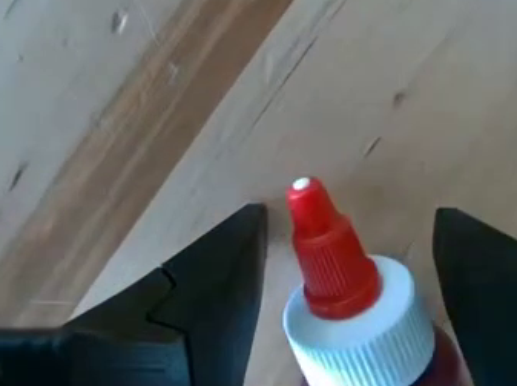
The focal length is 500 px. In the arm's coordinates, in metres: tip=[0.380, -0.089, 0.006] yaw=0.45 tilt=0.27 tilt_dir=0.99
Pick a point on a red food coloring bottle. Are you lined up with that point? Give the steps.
Red food coloring bottle: pixel (356, 327)
Going straight down, the gripper lands at: (358, 232)
Error right in the picture ≈ -0.006 m
Error up in the picture ≈ -0.012 m
Picture right, in the arm's axes = (cos(yaw), sin(yaw)) = (cos(0.45), sin(0.45)) = (0.900, 0.435)
Picture up, in the arm's axes = (-sin(yaw), cos(yaw)) = (-0.435, 0.900)
Move = error right × picture right + error up × picture up = -0.006 × (0.900, 0.435) + (-0.012) × (-0.435, 0.900) = (0.000, -0.013) m
New position = tip + move = (0.380, -0.089) + (0.000, -0.013) = (0.380, -0.102) m
Distance to move = √(0.000² + (-0.013)²) = 0.013 m
Lined up (within 0.02 m)? 0.013 < 0.02, so yes
